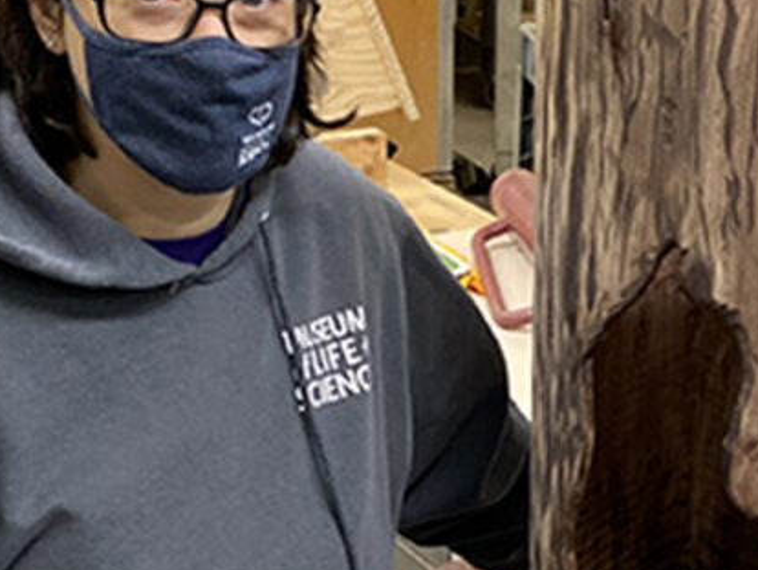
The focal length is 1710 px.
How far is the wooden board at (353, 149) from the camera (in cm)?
253.9
